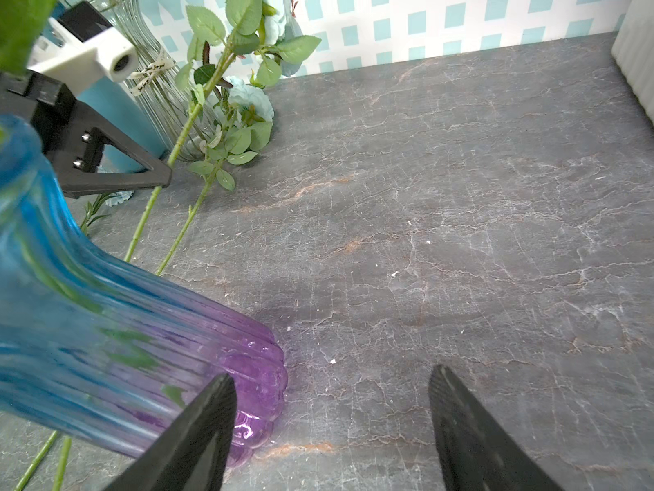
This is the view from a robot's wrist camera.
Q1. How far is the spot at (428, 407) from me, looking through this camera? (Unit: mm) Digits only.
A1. 208

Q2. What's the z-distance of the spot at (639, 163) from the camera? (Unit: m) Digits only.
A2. 0.269

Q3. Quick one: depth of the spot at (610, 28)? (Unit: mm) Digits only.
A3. 418

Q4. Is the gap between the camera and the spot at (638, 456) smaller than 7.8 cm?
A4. No.

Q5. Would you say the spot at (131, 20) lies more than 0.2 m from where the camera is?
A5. Yes.

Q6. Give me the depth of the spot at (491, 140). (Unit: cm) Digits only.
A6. 33.5

